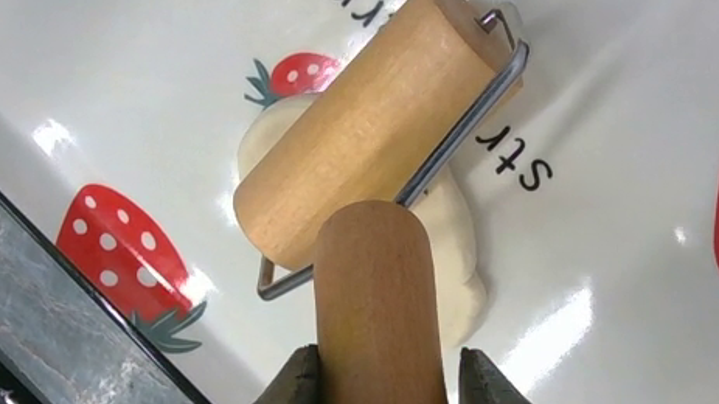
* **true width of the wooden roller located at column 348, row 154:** 3.4 centimeters
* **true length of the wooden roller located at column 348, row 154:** 9.6 centimeters
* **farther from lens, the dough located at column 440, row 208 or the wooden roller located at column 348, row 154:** the dough
